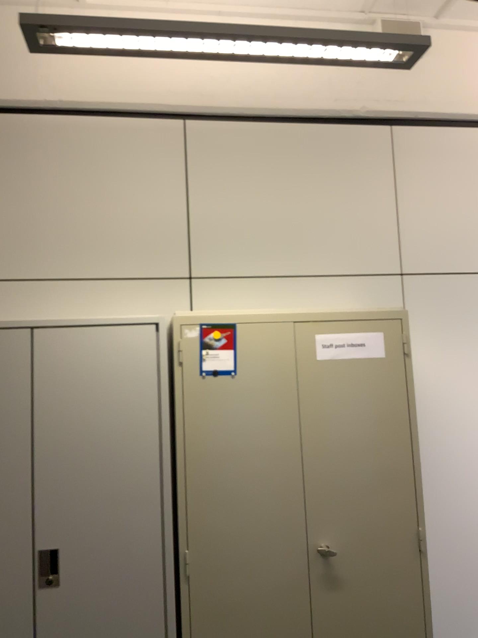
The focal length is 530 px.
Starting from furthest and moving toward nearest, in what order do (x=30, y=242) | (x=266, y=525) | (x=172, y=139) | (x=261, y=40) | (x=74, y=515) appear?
1. (x=172, y=139)
2. (x=30, y=242)
3. (x=266, y=525)
4. (x=74, y=515)
5. (x=261, y=40)

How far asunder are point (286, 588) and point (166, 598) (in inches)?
18.1

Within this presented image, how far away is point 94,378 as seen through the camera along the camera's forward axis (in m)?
2.03

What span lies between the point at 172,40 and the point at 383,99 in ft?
5.34

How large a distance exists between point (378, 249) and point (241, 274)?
76 cm

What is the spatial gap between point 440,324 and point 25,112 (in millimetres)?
2383

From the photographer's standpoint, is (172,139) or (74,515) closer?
(74,515)

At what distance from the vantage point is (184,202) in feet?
8.87

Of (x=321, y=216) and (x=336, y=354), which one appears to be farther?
(x=321, y=216)

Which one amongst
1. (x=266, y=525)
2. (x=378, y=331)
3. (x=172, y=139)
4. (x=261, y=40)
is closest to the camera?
(x=261, y=40)

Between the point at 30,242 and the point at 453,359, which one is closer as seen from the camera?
the point at 30,242

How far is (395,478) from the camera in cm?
218

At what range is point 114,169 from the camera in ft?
8.75

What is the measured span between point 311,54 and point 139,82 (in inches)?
48.6

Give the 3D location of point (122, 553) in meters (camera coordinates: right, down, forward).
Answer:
(-0.43, 0.88, 1.96)

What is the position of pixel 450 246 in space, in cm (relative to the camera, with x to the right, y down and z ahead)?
(116, -36, 292)

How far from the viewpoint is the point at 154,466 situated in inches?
79.3

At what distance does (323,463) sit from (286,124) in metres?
1.74

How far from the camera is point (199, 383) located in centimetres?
211

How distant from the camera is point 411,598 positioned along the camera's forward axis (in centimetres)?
213

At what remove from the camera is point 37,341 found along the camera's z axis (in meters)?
2.02

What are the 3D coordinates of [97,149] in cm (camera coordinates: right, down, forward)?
(-70, -81, 266)

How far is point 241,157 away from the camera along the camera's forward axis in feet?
9.12
